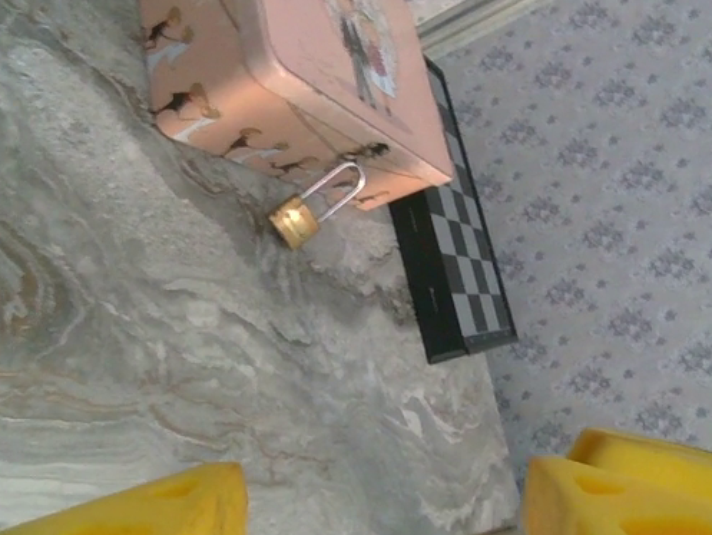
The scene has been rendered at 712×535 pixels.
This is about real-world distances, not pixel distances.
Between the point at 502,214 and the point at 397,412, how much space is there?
0.411 metres

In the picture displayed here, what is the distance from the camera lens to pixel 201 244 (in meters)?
0.319

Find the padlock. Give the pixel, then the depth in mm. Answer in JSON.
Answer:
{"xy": [300, 215], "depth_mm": 375}

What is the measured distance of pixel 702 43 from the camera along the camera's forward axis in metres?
0.667

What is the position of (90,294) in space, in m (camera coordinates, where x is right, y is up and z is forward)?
(-0.117, -0.012, 0.250)

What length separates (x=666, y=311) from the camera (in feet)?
2.157

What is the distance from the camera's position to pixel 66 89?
0.272 meters

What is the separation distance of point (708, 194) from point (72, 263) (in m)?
0.678

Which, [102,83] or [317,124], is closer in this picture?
[102,83]

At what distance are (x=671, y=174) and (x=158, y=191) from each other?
0.617m

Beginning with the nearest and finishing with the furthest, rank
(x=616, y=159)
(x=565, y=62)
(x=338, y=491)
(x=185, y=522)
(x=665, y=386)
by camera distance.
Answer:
(x=185, y=522) → (x=338, y=491) → (x=665, y=386) → (x=616, y=159) → (x=565, y=62)

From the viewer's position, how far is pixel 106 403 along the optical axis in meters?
0.241

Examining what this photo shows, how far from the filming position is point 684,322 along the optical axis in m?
0.647

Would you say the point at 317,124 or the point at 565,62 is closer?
the point at 317,124

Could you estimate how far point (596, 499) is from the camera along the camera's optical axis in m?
0.072

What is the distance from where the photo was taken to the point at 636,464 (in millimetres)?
110

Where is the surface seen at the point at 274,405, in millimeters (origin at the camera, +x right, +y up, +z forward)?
(-48, -81, 330)

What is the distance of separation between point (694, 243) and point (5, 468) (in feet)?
2.295
